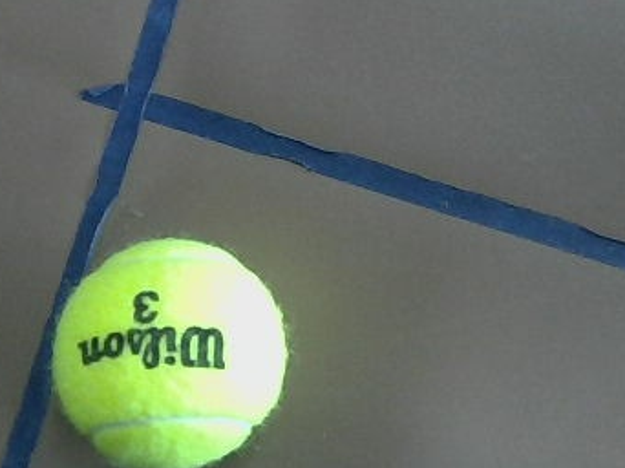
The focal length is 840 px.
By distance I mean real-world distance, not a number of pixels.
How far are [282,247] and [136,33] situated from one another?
0.09 metres

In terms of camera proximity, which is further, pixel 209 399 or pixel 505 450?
pixel 505 450

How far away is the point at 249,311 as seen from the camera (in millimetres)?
246

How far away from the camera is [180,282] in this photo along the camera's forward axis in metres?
0.24

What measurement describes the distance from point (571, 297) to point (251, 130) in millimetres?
124

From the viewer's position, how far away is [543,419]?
0.29m

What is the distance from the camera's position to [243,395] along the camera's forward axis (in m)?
0.24

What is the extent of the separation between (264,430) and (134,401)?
0.244ft

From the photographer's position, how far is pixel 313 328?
29.5 cm

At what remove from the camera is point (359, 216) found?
0.960ft

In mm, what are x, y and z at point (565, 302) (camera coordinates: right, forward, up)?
(87, 287, -24)

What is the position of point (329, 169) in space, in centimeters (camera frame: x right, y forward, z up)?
(0.6, 29.3, 2.3)

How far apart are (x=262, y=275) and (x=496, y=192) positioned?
0.282 ft

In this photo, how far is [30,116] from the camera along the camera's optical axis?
30.2cm

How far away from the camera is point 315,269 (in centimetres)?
29.5

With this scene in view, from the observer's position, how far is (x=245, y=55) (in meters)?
0.29

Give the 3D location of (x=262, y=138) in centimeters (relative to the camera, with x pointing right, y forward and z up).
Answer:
(-1.7, 29.5, 3.4)

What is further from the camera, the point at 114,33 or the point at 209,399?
the point at 114,33

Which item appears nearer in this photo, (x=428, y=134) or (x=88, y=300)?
(x=88, y=300)

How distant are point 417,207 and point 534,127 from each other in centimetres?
4.9
